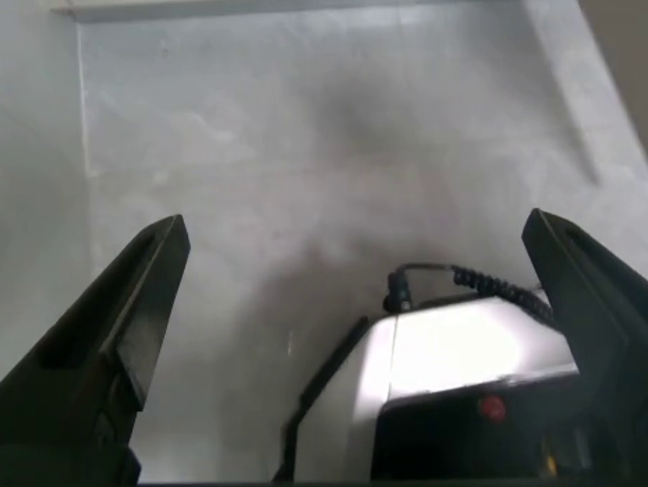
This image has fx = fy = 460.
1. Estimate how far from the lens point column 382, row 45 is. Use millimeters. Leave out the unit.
806
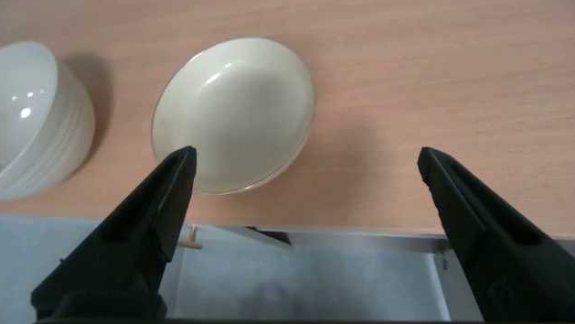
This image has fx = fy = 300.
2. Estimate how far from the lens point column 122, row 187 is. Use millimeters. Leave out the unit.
269
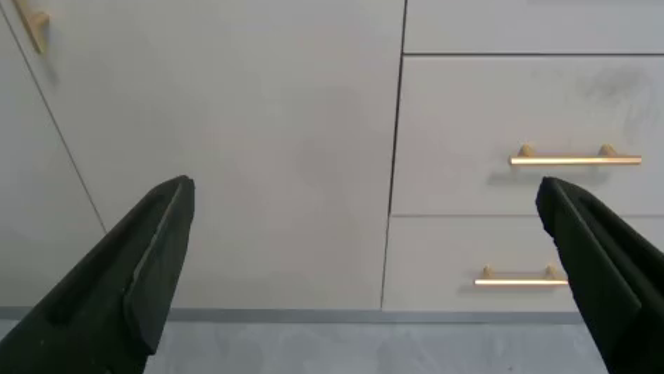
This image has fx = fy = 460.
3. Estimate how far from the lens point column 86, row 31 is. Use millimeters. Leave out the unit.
485
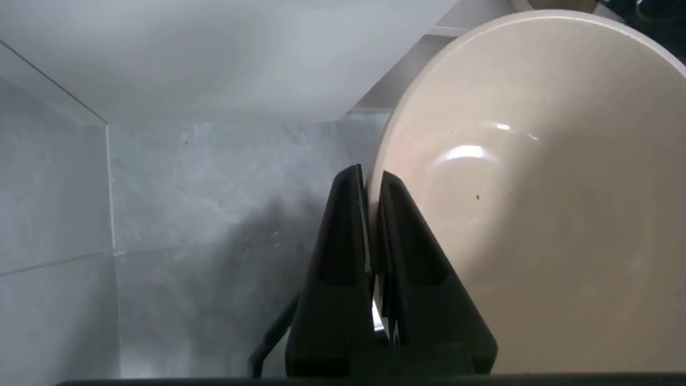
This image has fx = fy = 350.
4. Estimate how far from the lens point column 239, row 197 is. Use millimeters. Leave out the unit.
706
